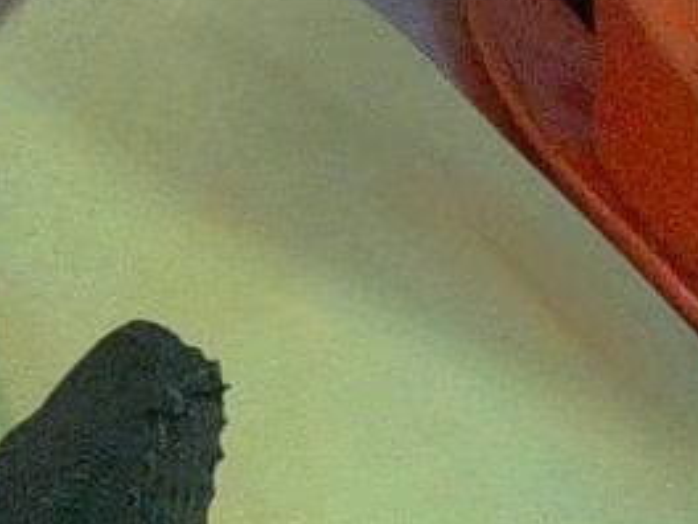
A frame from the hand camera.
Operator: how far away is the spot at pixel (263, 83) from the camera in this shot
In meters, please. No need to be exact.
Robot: 0.24 m.
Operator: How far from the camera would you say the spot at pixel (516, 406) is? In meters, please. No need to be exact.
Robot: 0.24 m.
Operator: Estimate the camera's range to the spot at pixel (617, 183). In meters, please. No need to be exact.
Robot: 0.36 m.
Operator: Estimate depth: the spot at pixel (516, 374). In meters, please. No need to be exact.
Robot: 0.25 m.
